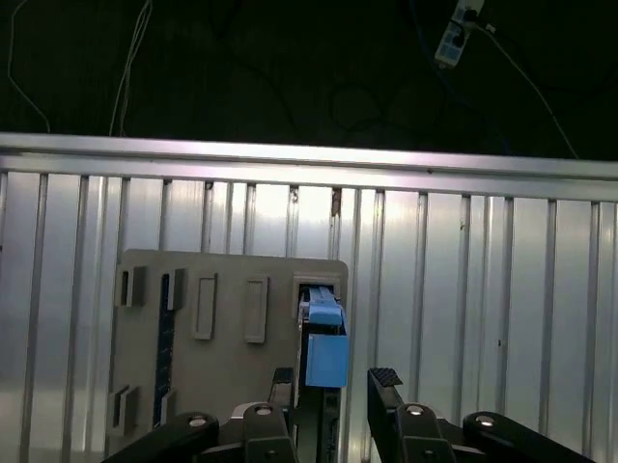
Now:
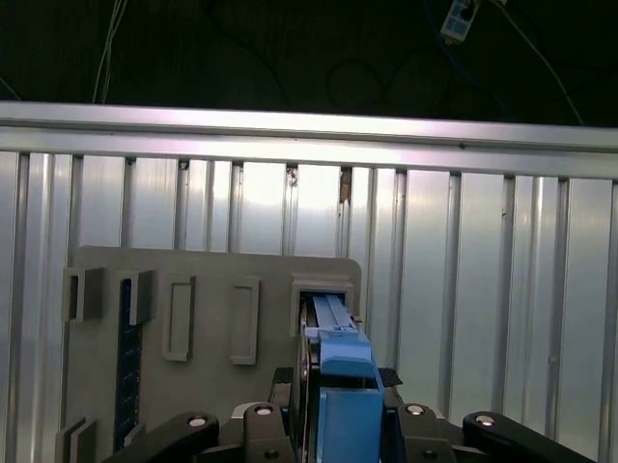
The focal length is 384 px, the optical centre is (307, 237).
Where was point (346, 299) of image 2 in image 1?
[334, 289]
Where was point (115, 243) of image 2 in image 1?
[154, 246]
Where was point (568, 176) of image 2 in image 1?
[512, 196]
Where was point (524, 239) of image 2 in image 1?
[478, 246]
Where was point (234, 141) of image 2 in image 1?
[248, 167]
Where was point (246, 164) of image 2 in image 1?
[258, 185]
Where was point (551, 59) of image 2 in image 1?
[538, 83]
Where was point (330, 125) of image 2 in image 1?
[324, 155]
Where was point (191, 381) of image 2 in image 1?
[213, 356]
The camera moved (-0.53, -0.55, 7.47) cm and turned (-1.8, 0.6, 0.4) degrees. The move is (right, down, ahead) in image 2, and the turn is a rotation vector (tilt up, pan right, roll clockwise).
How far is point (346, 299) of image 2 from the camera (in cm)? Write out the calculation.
Same point in image 1: (334, 289)
Lens distortion: small
Corrected for the turn = (334, 289) rotated by (1.8, -0.6, -0.4) degrees = (330, 277)
Disparity in y = 277 - 299 = -22 px
Pixels from centre = 277 - 237 = 40 px
Depth = (focal length * move down - pixels from centre * move ahead) / disparity = (384 * (-0.55) - 40 * 7.47) / (-22) = (-211.2 - 298.8) / (-22) = -510 / (-22) = 23.2 cm
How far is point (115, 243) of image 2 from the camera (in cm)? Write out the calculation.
Same point in image 1: (154, 246)
Lens distortion: small
Corrected for the turn = (154, 246) rotated by (1.8, -0.6, -0.4) degrees = (149, 235)
Disparity in x = 149 - 115 = 34 px
Pixels from centre = 149 - 307 = -158 px
Depth = (focal length * move right - pixels from centre * move ahead) / disparity = (384 * (-0.53) - (-158) * 7.47) / 34 = (-203.52 - (-1180.26)) / 34 = 976.74 / 34 = 28.7 cm
